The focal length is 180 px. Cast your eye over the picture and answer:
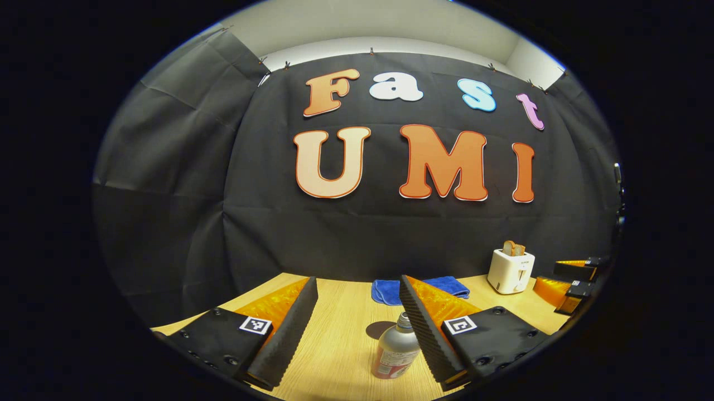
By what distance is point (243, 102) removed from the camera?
0.632 m

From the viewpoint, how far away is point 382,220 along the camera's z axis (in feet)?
1.949

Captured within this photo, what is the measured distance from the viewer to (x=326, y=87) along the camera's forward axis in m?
0.615

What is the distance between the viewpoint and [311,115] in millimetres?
620

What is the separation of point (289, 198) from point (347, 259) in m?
0.329

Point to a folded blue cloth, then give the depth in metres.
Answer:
[387, 291], 0.511 metres

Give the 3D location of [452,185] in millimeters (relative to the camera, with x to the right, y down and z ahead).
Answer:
(345, -77, 572)

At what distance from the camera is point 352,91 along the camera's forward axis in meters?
0.599

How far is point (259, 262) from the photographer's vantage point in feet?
2.049

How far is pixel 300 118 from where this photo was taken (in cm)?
62.6

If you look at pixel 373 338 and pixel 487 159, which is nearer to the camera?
pixel 373 338

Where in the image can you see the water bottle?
(395, 351)

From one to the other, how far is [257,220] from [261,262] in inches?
7.73

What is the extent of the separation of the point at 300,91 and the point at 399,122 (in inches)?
18.91

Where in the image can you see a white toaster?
(510, 270)

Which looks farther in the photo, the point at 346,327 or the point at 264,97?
the point at 264,97

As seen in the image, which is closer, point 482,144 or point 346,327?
point 346,327

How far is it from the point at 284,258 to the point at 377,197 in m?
0.439

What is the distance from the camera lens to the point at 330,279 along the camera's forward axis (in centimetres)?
61.6

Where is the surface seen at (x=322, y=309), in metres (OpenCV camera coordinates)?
(-0.094, 0.334, 0.408)
